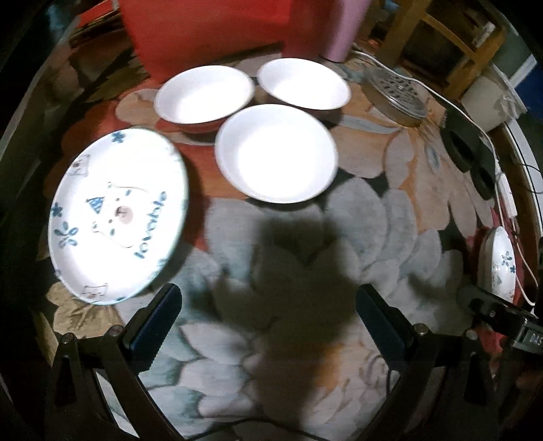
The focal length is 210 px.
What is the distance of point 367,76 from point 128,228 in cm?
41.2

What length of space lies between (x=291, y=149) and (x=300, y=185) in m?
0.041

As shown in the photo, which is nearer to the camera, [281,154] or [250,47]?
[281,154]

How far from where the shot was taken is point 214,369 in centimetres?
16.2

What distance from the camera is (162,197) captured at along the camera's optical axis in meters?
0.190

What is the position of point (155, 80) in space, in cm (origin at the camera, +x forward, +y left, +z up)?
(24.1, 18.8, 23.7)

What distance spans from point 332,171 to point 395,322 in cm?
13.8

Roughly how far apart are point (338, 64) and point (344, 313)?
43.4 centimetres

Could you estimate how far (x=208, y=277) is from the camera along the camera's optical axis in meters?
0.186

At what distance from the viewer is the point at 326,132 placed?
186 mm

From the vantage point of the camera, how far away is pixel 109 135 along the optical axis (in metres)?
0.169

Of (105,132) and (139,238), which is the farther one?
(105,132)

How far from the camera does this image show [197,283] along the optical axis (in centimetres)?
18.3

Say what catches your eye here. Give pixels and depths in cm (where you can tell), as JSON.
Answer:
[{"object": "white bear-print plate", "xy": [117, 213], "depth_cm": 18.0}, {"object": "white power strip", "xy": [507, 196]}, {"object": "round metal perforated lid", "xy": [395, 95], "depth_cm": 25.2}, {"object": "red bag", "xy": [210, 30]}, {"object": "pink bottle", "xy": [341, 30]}]

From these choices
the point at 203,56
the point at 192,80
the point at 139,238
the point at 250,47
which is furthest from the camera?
the point at 250,47

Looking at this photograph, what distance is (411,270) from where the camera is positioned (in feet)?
0.700

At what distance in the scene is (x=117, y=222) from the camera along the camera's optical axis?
7.01 inches

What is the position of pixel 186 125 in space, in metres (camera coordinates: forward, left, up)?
(0.177, 0.083, 0.099)
